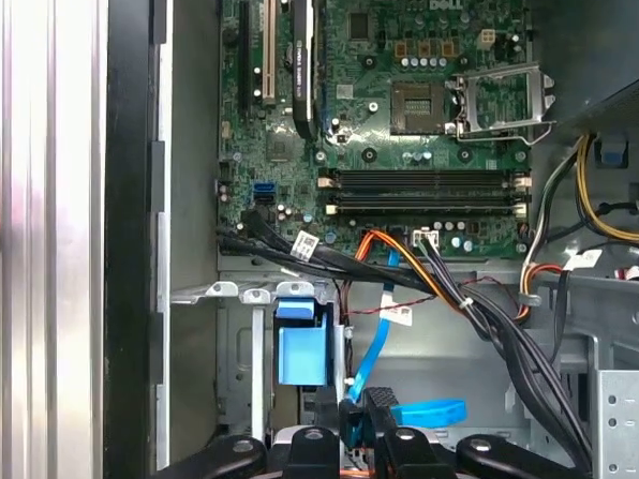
Query: how far away is pixel <556, 156> from the camera in this shot
Reply in plain English.
Result: Depth: 33.9 cm.
Query: Give me the depth of pixel <229, 192>. Reply in plain English.
Result: Looks like 34.0 cm.
Query: I need to know: is pixel <265, 313> over 32 cm from the camera? (yes/no)
Result: no
Query: Pixel <454, 131> or pixel <114, 193>, farther from camera? Reply in plain English.
Result: Farther: pixel <454, 131>
